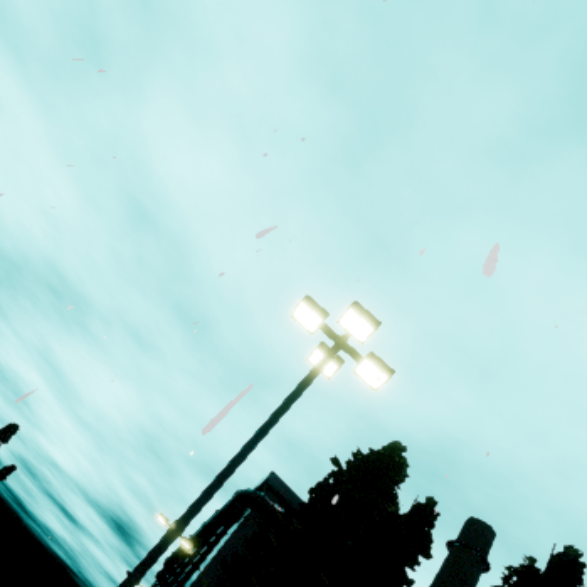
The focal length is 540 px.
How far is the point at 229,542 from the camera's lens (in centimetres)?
3011

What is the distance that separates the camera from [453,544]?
43.1 metres

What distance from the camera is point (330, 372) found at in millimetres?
12204

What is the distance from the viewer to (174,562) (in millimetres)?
52219

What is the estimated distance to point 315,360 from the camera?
12.3 m

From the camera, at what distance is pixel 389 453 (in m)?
22.9

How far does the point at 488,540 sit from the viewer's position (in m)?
42.9
